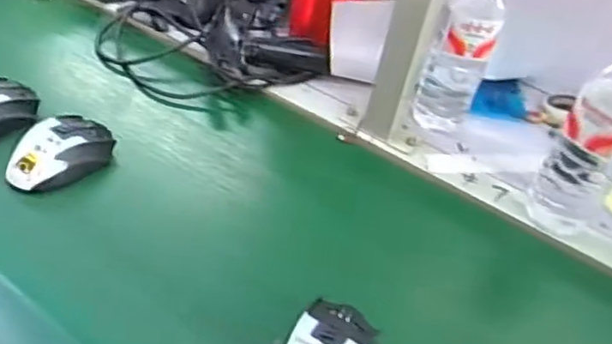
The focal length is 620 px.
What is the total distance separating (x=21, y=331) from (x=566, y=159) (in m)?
0.532

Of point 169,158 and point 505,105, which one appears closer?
point 169,158

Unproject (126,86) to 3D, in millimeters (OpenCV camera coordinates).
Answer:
(-228, -108, 771)

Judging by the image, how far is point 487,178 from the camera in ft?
2.397

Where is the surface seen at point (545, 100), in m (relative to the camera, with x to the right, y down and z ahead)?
(0.317, -0.095, 0.870)

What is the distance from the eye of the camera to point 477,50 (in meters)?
0.719

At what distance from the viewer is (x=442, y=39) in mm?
730

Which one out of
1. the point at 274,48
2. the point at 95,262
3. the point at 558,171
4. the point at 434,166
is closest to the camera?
the point at 95,262

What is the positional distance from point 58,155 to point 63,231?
0.250 feet

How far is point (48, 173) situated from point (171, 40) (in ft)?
0.982

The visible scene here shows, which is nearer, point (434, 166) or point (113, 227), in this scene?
point (113, 227)

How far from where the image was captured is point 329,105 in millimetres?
792

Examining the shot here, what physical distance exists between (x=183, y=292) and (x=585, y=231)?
0.431 m

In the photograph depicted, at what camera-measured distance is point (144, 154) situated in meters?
0.671

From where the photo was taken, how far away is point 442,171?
0.723m

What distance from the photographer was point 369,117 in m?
0.750

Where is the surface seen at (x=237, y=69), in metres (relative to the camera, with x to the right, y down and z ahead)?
(-0.086, -0.128, 0.770)

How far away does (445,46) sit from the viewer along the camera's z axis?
0.725 m

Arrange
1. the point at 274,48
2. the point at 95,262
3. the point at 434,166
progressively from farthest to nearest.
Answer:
the point at 274,48 > the point at 434,166 > the point at 95,262

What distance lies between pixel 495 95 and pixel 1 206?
66.7 cm

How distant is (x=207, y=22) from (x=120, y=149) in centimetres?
25.6

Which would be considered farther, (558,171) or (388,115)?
(388,115)

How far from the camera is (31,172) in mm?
602
